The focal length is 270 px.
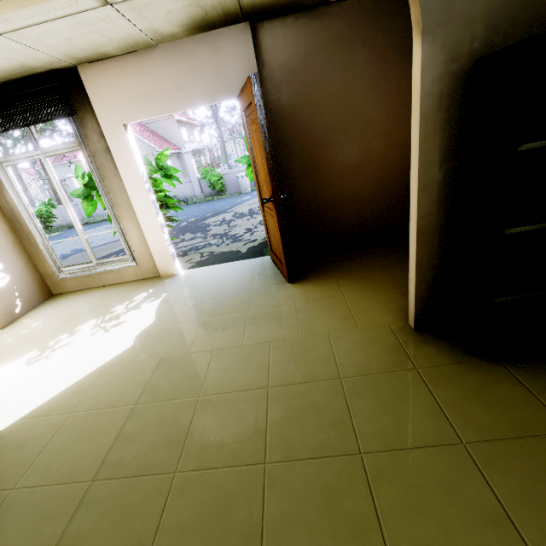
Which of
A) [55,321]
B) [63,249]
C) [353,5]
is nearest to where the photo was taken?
[353,5]

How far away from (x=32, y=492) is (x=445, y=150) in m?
3.08

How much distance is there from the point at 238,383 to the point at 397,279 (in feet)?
6.37

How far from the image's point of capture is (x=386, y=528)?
44.2 inches

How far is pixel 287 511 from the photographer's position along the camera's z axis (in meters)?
1.24

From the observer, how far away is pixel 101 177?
12.2 ft

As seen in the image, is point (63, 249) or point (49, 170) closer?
point (49, 170)

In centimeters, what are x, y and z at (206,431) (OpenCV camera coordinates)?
(-41, 98, 169)

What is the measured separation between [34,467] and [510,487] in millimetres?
2554

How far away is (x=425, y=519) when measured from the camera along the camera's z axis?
113 centimetres

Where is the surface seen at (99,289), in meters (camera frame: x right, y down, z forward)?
(-2.75, 0.26, 4.32)

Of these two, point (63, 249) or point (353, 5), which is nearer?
point (353, 5)

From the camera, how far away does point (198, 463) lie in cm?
151

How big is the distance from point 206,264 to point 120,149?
6.33 ft

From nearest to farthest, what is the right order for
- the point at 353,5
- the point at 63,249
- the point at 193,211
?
the point at 353,5, the point at 63,249, the point at 193,211

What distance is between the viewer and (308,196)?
12.4 ft

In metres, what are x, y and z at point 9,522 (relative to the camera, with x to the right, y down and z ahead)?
(-1.37, 1.30, 1.42)

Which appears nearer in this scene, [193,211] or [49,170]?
[49,170]

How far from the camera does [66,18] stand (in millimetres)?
2262

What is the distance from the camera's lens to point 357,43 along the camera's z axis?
10.1 ft

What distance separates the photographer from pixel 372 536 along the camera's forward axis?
111 cm

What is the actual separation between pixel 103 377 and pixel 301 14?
13.6 ft

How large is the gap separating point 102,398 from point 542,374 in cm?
296
